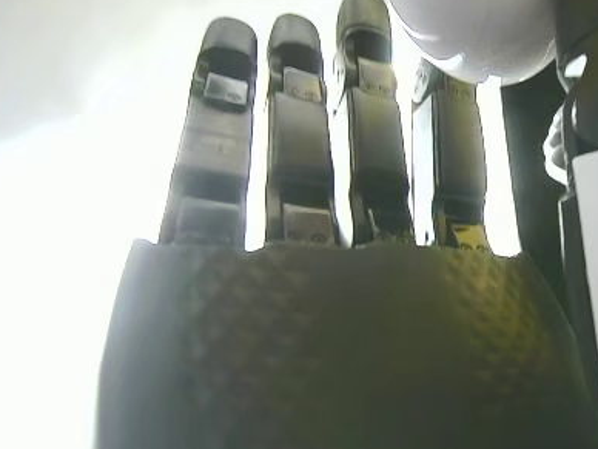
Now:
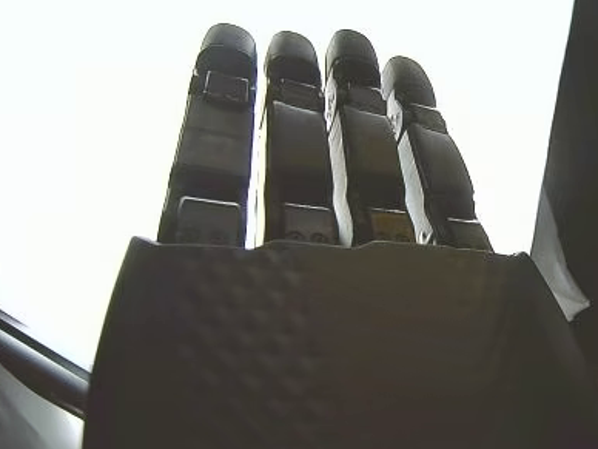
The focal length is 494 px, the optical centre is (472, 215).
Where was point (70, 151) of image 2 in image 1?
out of view
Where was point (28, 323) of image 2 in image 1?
out of view
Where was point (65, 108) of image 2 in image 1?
out of view
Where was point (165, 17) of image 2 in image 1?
[97, 341]
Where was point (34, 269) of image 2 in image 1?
out of view
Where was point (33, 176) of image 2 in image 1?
out of view
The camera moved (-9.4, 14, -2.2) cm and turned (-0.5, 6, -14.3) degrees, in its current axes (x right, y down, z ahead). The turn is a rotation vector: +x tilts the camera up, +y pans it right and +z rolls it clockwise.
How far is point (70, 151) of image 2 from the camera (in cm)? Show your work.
In image 1: out of view, so can't triangulate
Estimated depth ≈ 29.4 cm
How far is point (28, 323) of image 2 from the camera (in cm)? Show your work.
In image 1: out of view, so can't triangulate
Estimated depth ≈ 30.2 cm
